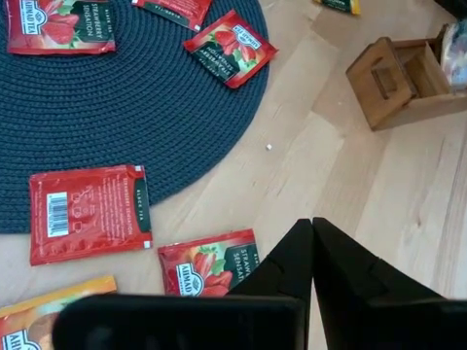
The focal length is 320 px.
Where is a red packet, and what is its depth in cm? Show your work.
Position in the image: (209, 264)
Endpoints: (164, 276), (258, 257)
Apparent size = √((258 − 164)² + (276 − 257)²) = 96 px
Real size ≈ 7.4 cm
Depth = focal length × real size ÷ apparent size = 320 × 7.4 ÷ 96 = 24.7 cm
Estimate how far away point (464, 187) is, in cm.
36.8
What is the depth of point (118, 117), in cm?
25.8
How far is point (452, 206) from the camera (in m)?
0.351
